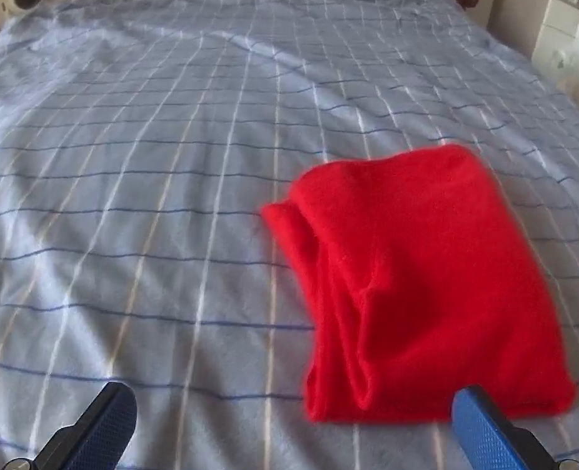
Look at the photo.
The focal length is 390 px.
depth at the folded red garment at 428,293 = 8.8 inches
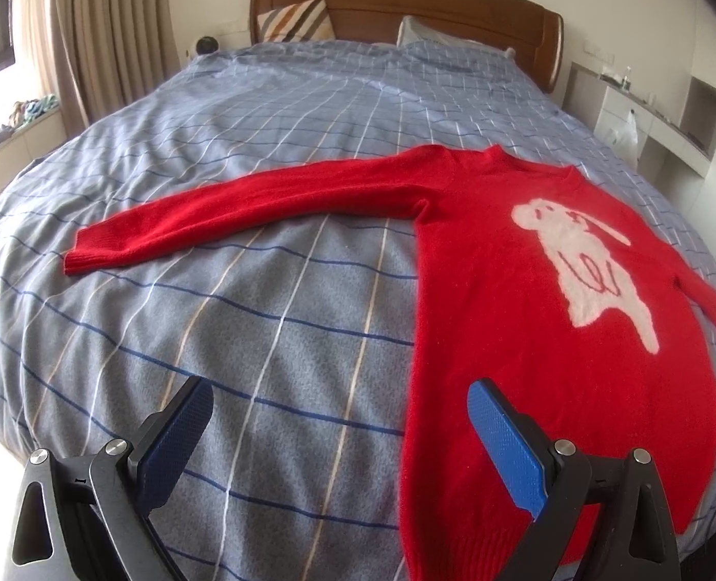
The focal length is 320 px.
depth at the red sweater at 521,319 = 7.1 inches
